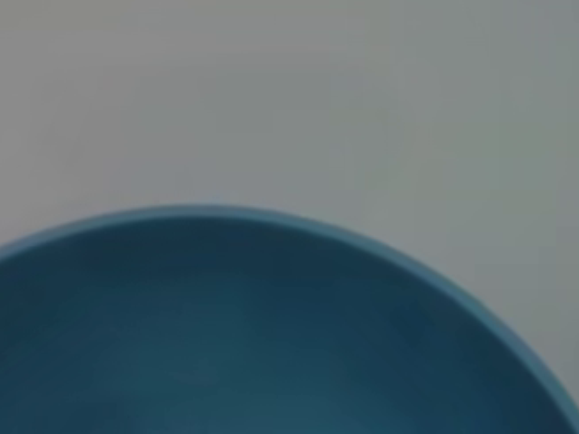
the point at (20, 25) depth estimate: 34.4 cm
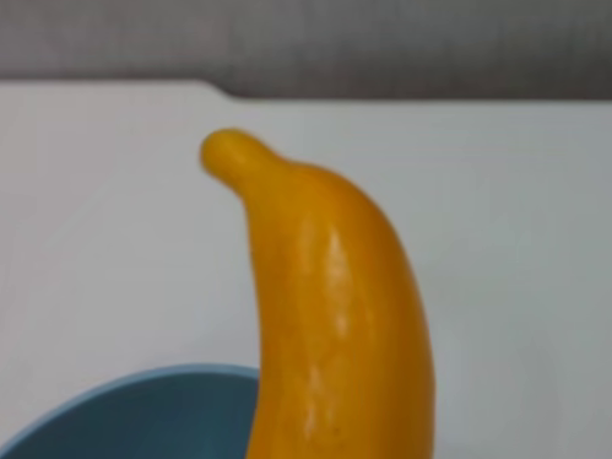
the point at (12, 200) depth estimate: 52.5 cm
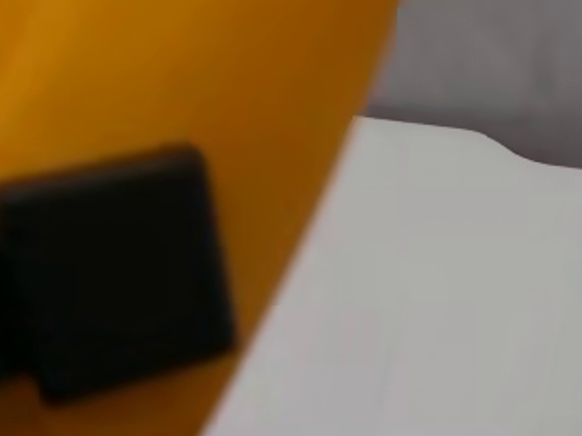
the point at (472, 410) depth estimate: 41.3 cm
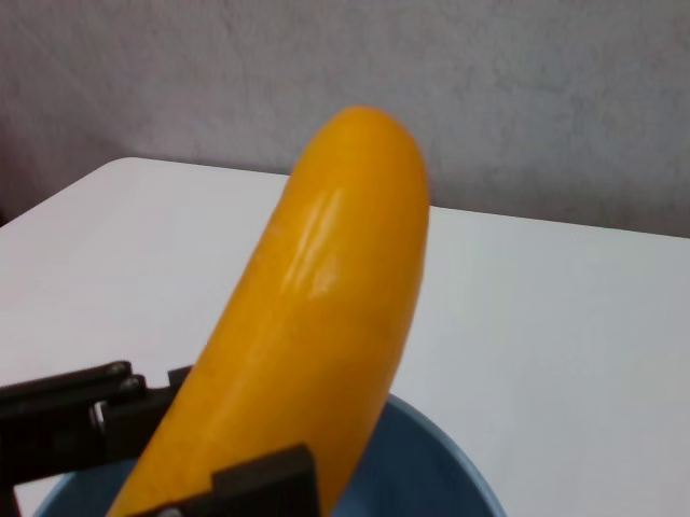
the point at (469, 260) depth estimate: 48.1 cm
